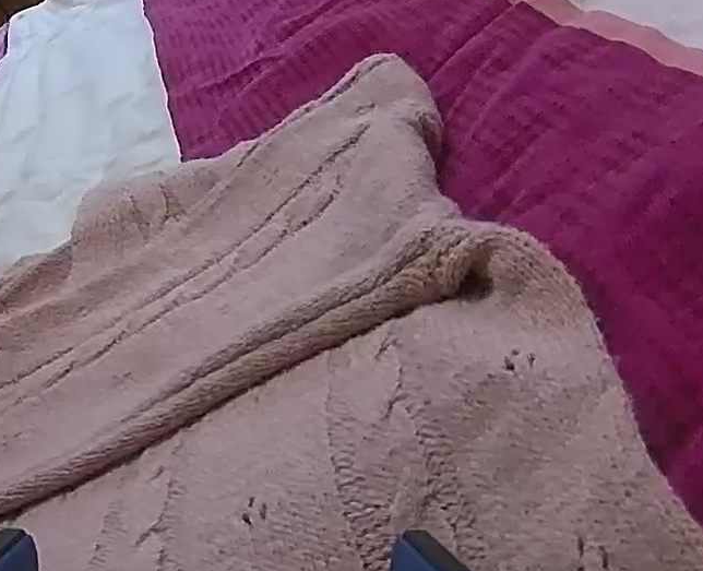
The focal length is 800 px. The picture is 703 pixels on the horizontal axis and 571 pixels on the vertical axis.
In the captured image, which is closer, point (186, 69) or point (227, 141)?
point (227, 141)

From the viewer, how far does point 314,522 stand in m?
0.170

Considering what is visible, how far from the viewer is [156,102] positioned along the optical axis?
1.680 feet

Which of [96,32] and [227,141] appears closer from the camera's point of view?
[227,141]

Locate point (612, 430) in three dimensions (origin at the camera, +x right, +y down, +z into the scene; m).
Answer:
(0.048, 0.025, 0.140)

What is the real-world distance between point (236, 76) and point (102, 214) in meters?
0.132

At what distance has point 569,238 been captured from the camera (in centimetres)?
20.0

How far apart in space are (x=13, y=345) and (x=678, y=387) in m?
0.267

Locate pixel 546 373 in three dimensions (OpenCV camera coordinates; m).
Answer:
(0.039, 0.017, 0.159)

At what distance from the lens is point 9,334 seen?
12.71 inches

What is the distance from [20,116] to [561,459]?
0.698 meters

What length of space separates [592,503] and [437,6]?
1.034 feet

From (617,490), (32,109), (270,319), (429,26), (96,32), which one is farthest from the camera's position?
(96,32)

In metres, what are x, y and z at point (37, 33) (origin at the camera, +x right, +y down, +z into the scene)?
(-0.469, -0.400, 1.152)

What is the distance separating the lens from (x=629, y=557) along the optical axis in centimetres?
12.2

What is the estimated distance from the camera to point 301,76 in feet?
1.371

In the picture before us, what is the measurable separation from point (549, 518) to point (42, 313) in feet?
0.817

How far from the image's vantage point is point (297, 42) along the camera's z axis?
45.0 cm

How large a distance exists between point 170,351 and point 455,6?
0.227 m

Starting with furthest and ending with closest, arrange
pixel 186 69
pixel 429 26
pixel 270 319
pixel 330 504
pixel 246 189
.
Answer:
pixel 186 69
pixel 429 26
pixel 246 189
pixel 270 319
pixel 330 504

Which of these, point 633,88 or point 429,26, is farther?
point 429,26

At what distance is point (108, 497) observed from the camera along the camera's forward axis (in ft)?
0.717

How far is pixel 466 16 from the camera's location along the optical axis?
37.2cm
